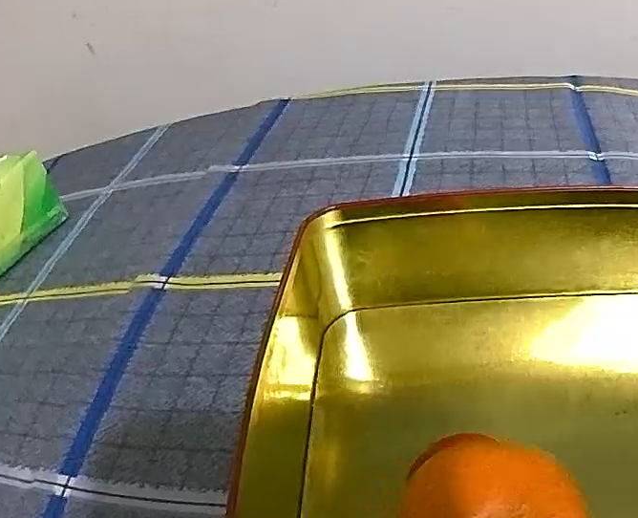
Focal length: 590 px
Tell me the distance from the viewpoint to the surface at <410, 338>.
20.8 cm
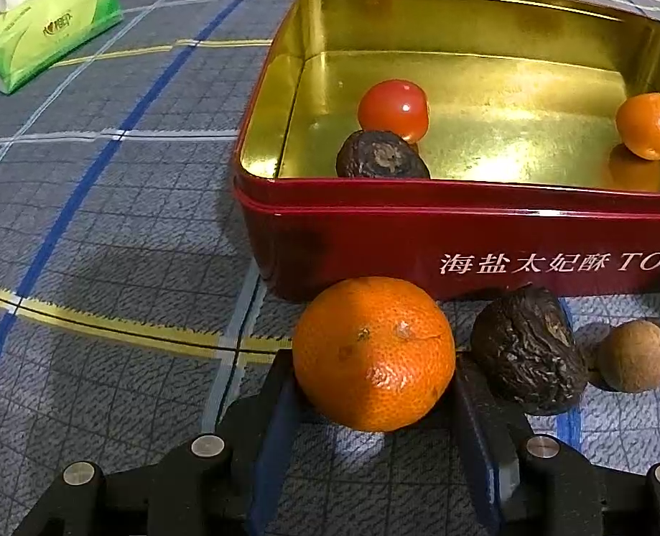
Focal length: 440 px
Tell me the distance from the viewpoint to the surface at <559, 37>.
22.0 cm
